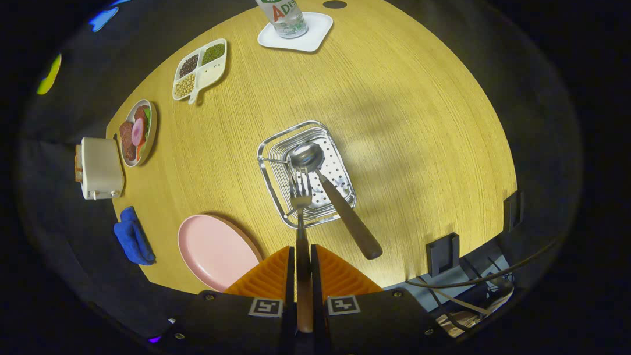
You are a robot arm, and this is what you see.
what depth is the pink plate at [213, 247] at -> 30.6 centimeters
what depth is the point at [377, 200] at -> 25.8 centimeters
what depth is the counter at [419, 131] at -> 24.2 centimeters
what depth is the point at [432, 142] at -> 23.9 centimeters
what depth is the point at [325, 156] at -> 26.4 centimeters
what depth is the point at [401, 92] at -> 24.3 centimeters
